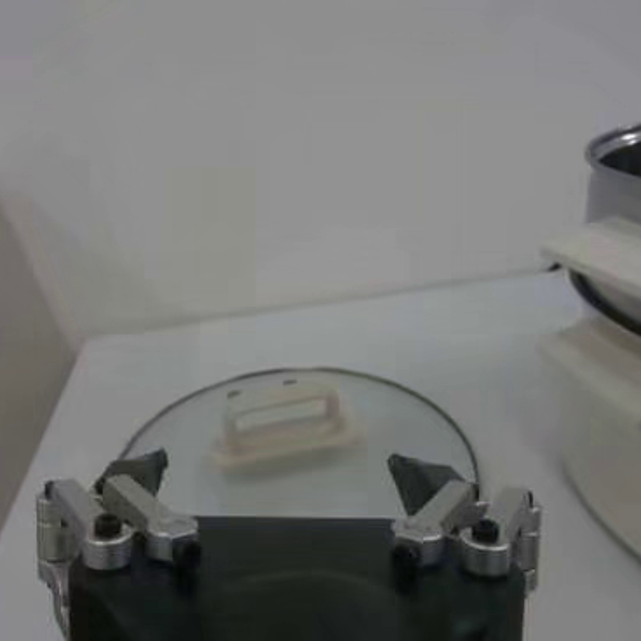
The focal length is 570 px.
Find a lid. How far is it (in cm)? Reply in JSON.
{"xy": [281, 439], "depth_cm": 41.5}
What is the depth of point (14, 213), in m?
0.65
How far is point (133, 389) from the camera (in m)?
0.58
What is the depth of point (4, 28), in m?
0.56
